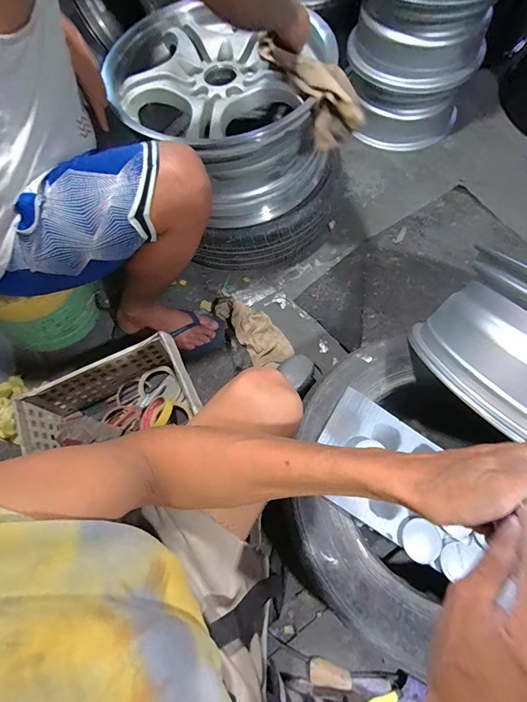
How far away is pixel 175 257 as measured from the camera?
61.2 centimetres

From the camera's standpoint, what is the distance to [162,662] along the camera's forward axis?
0.236 m

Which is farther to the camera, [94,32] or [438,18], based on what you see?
[94,32]

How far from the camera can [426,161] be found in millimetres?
1040

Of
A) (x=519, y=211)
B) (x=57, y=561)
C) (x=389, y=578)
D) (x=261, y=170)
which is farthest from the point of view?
(x=519, y=211)

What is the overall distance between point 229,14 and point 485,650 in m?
0.683

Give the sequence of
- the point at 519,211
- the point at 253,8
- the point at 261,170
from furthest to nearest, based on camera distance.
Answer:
the point at 519,211 > the point at 261,170 > the point at 253,8

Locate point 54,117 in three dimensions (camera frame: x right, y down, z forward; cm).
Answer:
(-30.3, -33.8, 51.1)

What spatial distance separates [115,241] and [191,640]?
51.3cm

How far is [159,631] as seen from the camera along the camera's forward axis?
0.248m

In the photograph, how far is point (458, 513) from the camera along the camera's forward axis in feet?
0.819

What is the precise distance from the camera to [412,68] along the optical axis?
958 millimetres

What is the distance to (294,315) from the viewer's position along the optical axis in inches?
35.23

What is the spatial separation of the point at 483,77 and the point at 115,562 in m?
1.576

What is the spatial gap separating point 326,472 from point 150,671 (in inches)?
6.87

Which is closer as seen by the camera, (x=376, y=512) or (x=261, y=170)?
(x=376, y=512)

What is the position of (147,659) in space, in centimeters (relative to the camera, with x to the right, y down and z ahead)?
(-7.5, 19.9, 22.8)

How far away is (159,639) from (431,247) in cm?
97.0

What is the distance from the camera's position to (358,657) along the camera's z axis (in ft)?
2.080

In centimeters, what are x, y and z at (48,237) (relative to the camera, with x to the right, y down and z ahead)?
(-33.5, -17.6, 55.0)

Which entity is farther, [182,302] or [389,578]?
[182,302]

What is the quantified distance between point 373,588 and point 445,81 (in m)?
1.204

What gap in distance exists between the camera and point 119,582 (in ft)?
0.818
